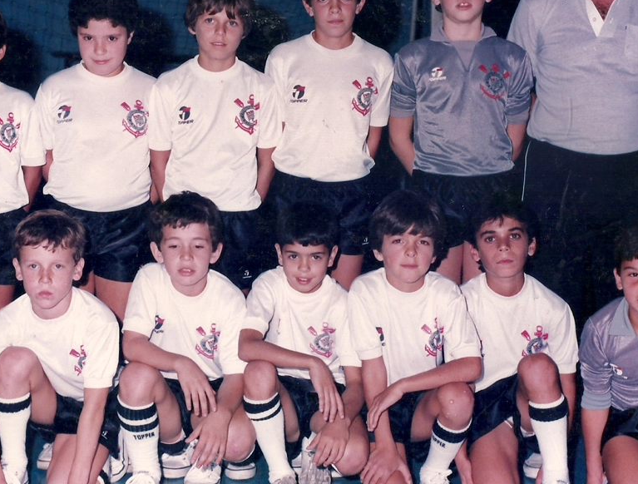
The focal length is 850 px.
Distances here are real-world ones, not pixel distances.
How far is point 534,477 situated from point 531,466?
6 centimetres

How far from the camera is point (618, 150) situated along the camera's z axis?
331 centimetres

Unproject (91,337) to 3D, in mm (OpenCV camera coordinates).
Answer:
(-766, 322, 2829)

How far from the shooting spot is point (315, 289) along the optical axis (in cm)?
311

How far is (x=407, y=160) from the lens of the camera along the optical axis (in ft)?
11.5

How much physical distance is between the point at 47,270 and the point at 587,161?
2029 millimetres

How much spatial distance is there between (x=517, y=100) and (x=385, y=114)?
0.52 meters

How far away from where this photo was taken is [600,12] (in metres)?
3.31

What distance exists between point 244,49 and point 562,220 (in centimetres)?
333

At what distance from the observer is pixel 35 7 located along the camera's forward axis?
24.3 ft

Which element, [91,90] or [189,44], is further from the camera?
[189,44]

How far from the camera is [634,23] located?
10.8 ft

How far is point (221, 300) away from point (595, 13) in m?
1.77

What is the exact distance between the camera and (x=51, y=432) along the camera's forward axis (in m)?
2.95

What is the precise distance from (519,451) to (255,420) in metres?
1.00

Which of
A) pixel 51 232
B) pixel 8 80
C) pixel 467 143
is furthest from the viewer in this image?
pixel 8 80

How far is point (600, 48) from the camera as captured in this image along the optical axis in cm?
328

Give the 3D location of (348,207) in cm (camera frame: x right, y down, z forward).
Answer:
(11, -14, 343)

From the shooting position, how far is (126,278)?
3.34 meters

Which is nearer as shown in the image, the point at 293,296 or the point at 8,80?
the point at 293,296

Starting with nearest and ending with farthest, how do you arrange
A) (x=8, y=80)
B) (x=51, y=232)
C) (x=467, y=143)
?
(x=51, y=232), (x=467, y=143), (x=8, y=80)

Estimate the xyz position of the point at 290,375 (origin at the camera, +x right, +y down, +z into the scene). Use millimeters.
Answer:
(-105, 489, 3136)

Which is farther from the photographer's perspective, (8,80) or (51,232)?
(8,80)
